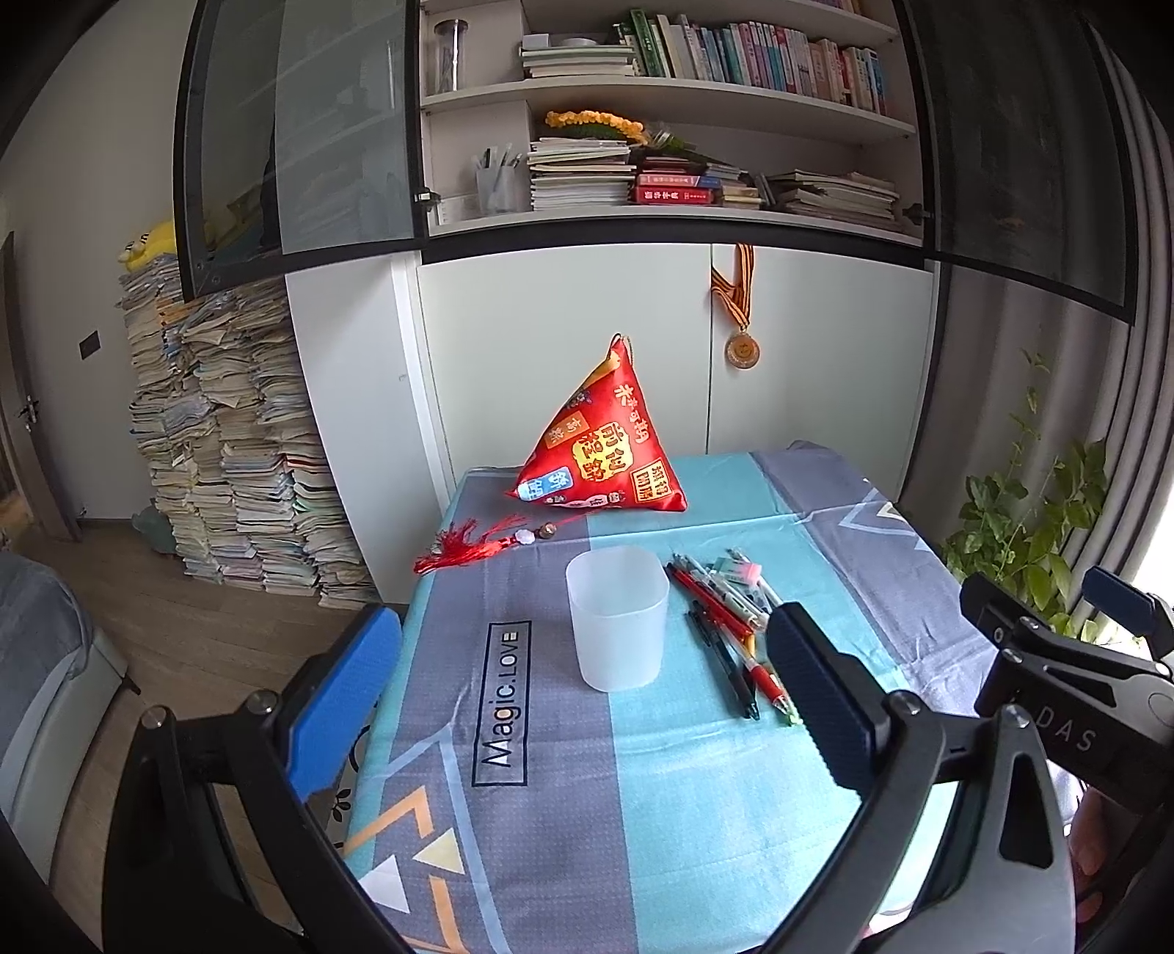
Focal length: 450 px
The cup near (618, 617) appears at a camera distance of 27.9 centimetres.
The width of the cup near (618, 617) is 6.5 centimetres.
